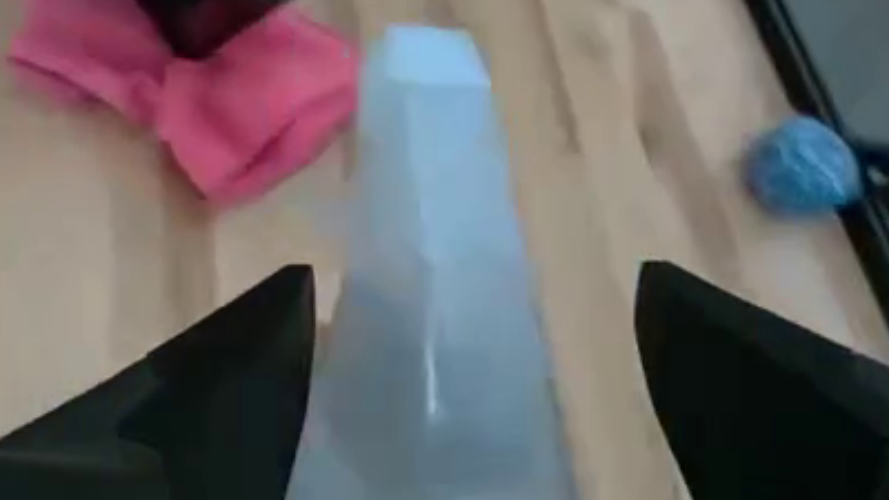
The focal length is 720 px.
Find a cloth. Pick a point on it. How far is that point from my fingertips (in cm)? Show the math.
Where the fingertips would meet: pixel (487, 298), depth ≈ 10.9 cm
Cloth: pixel (250, 107), depth ≈ 36.4 cm
Forward = object depth - fingertip depth = 36.4 - 10.9 = 25.5 cm
Right of the fingertips ≈ -9.5 cm
Down from the fingertips ≈ -5.3 cm
Distance = √(forward² + right² + down²) = √(25.5² + (-9.5)² + (-5.3)²) = 27.7 cm
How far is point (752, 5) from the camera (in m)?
0.569
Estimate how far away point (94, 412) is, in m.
0.061
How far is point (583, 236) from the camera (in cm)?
42.1
